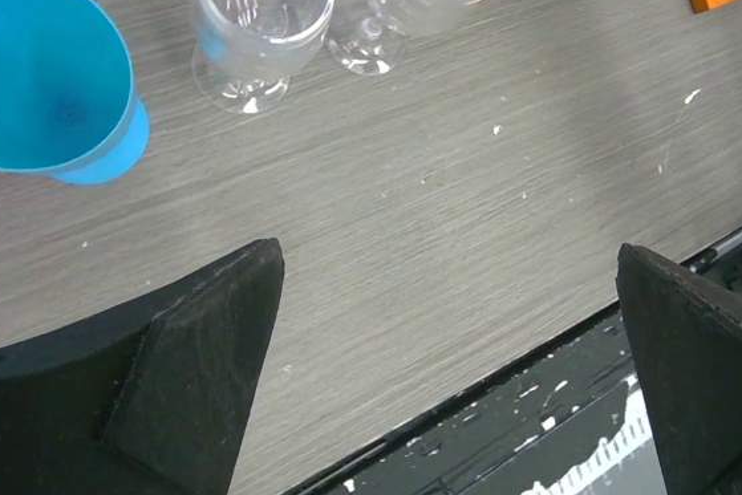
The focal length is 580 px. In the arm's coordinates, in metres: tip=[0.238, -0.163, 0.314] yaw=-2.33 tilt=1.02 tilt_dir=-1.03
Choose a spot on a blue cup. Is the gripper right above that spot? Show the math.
Blue cup: at (17, 98)
Going straight down, the gripper lands at: (287, 238)
Gap right in the picture ~ -0.150 m
Gap up in the picture ~ 0.074 m
Picture right, in the arm's axes = (cos(yaw), sin(yaw)) = (cos(-2.33), sin(-2.33)) = (-0.688, -0.725)
Picture up, in the arm's axes = (-sin(yaw), cos(yaw)) = (0.725, -0.688)
Move = gap right * picture right + gap up * picture up = -0.150 * (-0.688, -0.725) + 0.074 * (0.725, -0.688) = (0.157, 0.058) m
New position = tip + move = (0.238, -0.163) + (0.157, 0.058) = (0.395, -0.105) m
Distance to move = sqrt(0.157**2 + 0.058**2) = 0.167 m
Lined up (within 0.02 m)? 0.167 >= 0.02, so no
